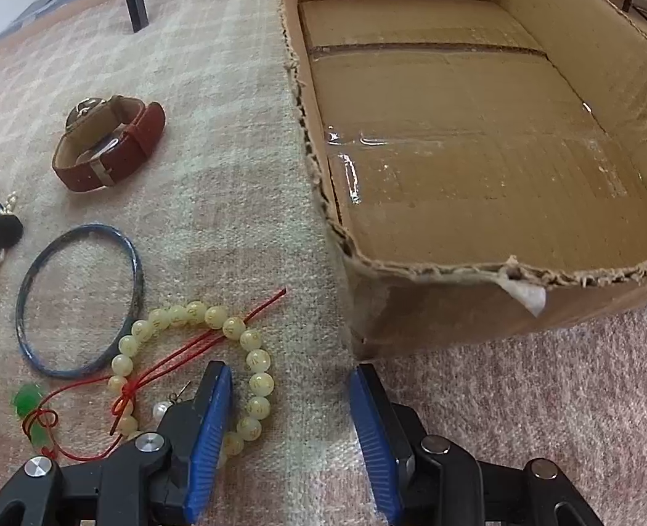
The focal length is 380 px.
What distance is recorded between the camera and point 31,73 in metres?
0.25

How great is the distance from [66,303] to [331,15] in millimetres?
226

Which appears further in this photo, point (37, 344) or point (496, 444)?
point (37, 344)

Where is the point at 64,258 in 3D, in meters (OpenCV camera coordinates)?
(-0.118, -0.003, 0.144)

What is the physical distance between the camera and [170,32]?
237 mm

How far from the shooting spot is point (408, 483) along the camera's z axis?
0.07 meters

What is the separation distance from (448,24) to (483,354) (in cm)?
20.4

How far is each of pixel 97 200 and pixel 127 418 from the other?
0.349 feet

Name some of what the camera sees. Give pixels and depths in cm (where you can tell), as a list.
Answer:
- yellow bead bracelet (213, 318)
- green charm (31, 401): 11.2 cm
- blue bangle (80, 299)

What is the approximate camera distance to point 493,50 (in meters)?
0.19

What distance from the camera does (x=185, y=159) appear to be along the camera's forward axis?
163 millimetres

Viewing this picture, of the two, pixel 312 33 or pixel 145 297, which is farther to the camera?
pixel 312 33

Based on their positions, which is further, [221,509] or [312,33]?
[312,33]

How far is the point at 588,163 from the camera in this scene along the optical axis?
141 millimetres

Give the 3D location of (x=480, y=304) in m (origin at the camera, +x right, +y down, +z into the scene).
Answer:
(0.030, 0.008, 0.069)

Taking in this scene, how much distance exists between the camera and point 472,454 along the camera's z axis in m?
0.10

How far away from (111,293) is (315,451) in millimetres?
99

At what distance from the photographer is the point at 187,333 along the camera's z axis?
0.413 ft
